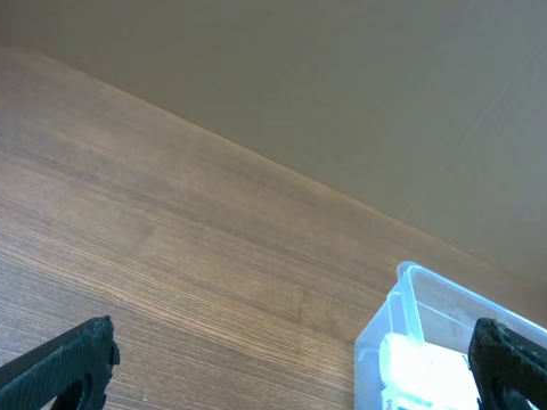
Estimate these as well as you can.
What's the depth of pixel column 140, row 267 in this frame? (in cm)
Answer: 32.2
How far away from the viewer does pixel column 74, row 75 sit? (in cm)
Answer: 56.2
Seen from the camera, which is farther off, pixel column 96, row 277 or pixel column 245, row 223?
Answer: pixel column 245, row 223
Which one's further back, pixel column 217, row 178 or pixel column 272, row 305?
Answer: pixel column 217, row 178
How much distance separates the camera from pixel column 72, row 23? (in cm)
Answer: 55.0
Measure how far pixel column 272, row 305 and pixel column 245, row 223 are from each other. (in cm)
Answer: 12.1
